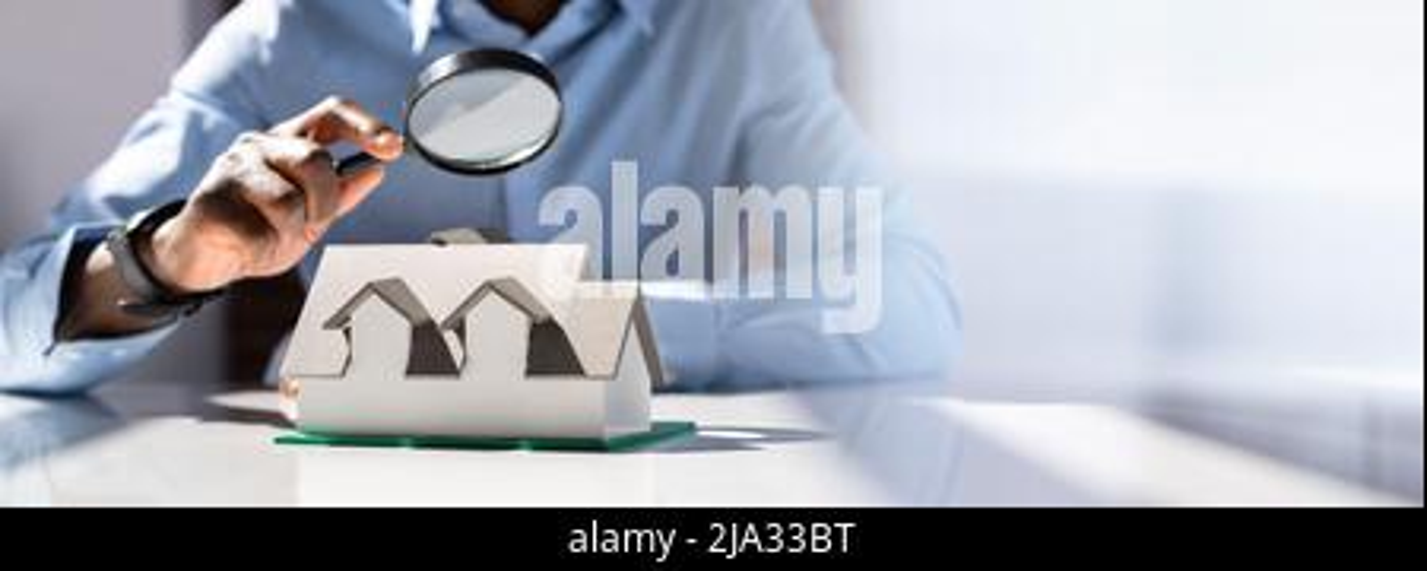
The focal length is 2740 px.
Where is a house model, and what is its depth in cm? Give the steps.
Location: (470, 344)
Endpoints: (293, 337), (658, 353)
Span in the image = √((658 - 293)² + (353 - 337)²) = 365 px
True span ≈ 18.0 cm
Depth = focal length · true span / span in the image = 2740 · 18.0 / 365 = 135.1 cm
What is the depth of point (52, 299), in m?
1.748
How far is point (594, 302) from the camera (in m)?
1.354
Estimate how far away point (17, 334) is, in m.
1.757
